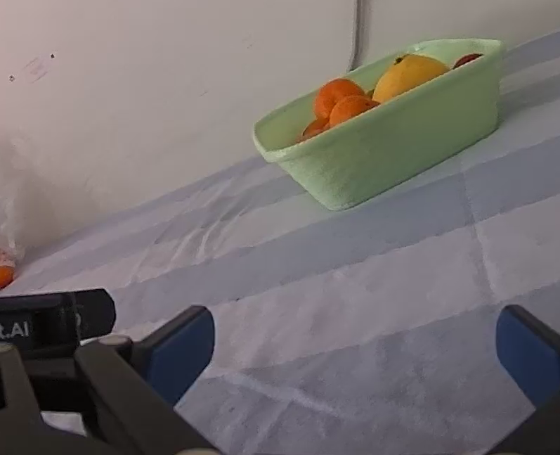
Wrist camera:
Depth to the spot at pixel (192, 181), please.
63.0 centimetres
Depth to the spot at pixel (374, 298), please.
23.2 centimetres
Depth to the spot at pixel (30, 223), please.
71.2 centimetres
